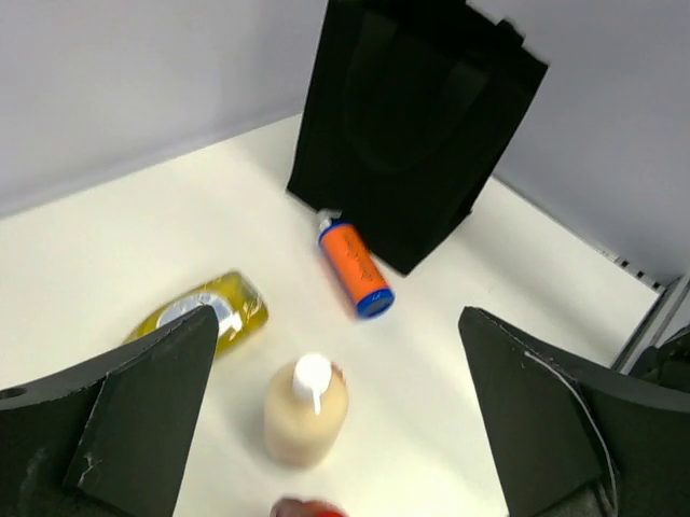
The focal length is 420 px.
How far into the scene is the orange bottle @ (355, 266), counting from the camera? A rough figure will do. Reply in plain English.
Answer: The image puts the orange bottle @ (355, 266) at a depth of 56 centimeters.
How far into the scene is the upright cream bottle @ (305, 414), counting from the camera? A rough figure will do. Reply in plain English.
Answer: The image puts the upright cream bottle @ (305, 414) at a depth of 35 centimeters.
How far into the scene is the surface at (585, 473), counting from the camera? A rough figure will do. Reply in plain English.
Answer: The image puts the surface at (585, 473) at a depth of 7 centimeters.
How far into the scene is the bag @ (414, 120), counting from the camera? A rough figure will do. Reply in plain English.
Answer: The image puts the bag @ (414, 120) at a depth of 49 centimeters.
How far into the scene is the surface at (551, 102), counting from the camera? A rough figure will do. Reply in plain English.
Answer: The image puts the surface at (551, 102) at a depth of 75 centimeters.
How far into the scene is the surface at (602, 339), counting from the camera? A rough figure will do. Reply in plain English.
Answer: The image puts the surface at (602, 339) at a depth of 61 centimeters.
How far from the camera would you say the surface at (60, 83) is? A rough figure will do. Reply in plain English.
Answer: Relative to the camera, the surface at (60, 83) sits at a depth of 54 centimeters.
